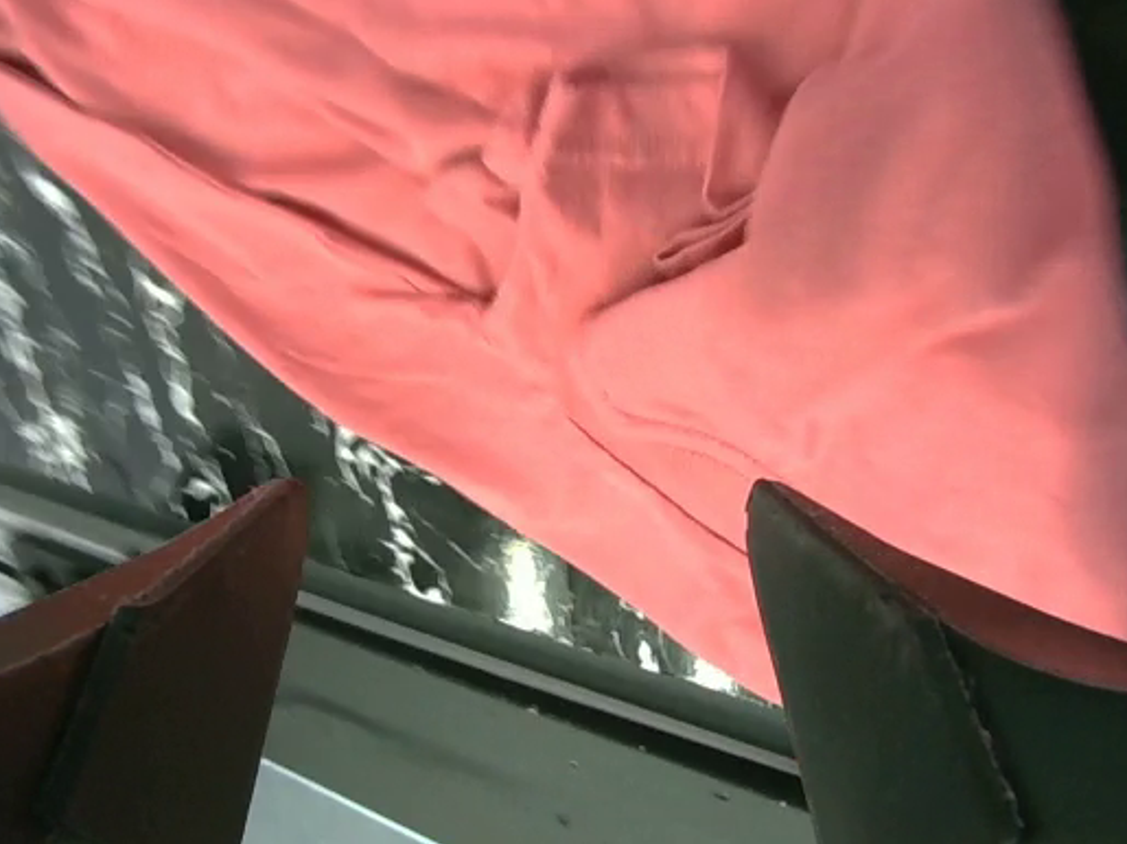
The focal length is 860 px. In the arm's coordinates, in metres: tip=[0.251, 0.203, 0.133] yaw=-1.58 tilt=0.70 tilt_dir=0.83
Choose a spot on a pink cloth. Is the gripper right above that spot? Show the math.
Pink cloth: pixel (640, 184)
Spot straight below the gripper: (713, 341)
Gap right in the image ≈ -0.031 m
Gap up in the image ≈ 0.034 m
Image right, in the arm's axes = (cos(yaw), sin(yaw)) = (cos(-1.58), sin(-1.58)) = (-0.009, -1.000)
Image up, in the arm's axes = (-sin(yaw), cos(yaw)) = (1.000, -0.009)
Move = gap right × image right + gap up × image up = -0.031 × (-0.009, -1.000) + 0.034 × (1.000, -0.009) = (0.034, 0.031) m
Target = tip + move = (0.251, 0.203) + (0.034, 0.031) = (0.285, 0.234) m
Distance to move = √(0.034² + 0.031²) = 0.046 m
Lined up (within 0.02 m)? 0.046 ≥ 0.02, so no
